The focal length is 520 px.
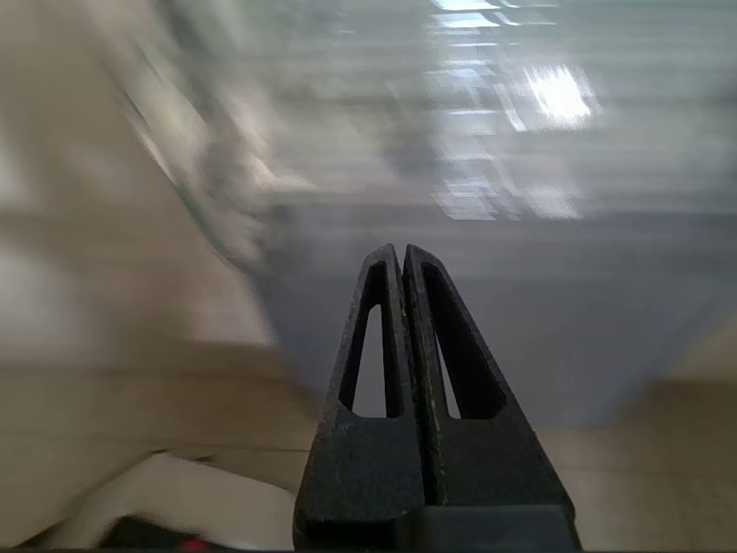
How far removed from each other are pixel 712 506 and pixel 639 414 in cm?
19.8

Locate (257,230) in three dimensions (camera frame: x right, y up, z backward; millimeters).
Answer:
(-125, 52, -567)

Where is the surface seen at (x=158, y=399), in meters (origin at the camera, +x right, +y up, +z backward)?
(-0.484, -0.281, -1.161)

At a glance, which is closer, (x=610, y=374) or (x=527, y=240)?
(x=527, y=240)

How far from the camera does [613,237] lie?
1.767 feet

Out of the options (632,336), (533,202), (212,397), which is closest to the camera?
(533,202)

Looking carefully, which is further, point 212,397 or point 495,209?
point 212,397

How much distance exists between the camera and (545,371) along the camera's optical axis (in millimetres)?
830

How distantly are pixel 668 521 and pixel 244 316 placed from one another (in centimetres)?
88.2

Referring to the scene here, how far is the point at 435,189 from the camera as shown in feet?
1.628

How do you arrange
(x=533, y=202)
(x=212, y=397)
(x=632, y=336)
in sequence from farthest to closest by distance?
1. (x=212, y=397)
2. (x=632, y=336)
3. (x=533, y=202)

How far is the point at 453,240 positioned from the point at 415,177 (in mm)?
103

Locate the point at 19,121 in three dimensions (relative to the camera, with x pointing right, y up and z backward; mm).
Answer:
(-398, 176, -570)

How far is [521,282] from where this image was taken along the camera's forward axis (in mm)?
618

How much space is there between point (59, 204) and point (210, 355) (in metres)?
0.482

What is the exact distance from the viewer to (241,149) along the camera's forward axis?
472 mm

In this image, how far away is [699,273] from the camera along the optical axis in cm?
58.0

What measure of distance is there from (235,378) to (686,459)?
951 millimetres

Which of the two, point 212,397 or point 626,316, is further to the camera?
point 212,397

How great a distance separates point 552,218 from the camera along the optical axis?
0.518m

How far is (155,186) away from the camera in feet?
2.129

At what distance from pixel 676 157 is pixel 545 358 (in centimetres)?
41.4

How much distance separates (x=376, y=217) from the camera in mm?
536
